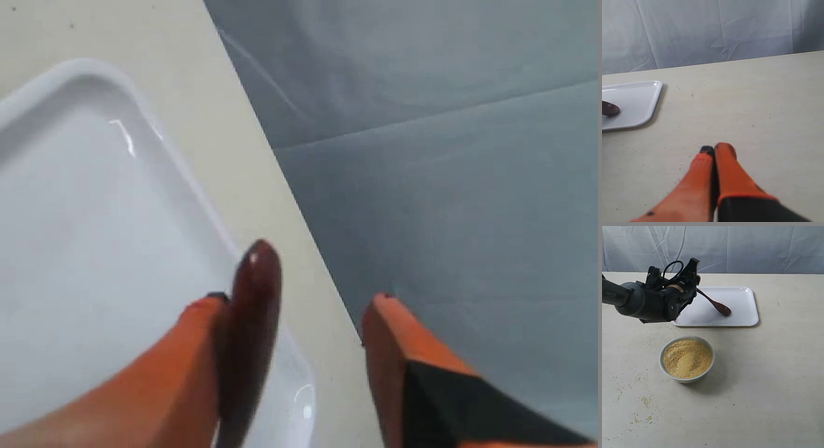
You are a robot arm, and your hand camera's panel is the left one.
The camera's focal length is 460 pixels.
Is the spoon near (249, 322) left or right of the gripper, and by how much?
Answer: left: 13 millimetres
